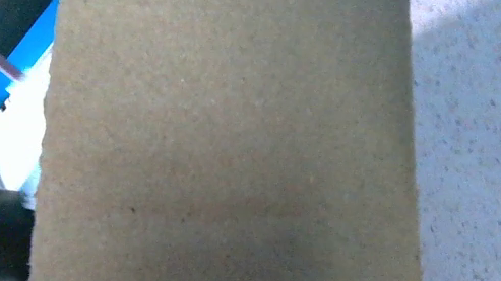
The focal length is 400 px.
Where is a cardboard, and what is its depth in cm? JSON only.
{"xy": [226, 190], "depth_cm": 5.6}
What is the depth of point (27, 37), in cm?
51.9
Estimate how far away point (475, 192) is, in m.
0.266
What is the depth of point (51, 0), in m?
0.507
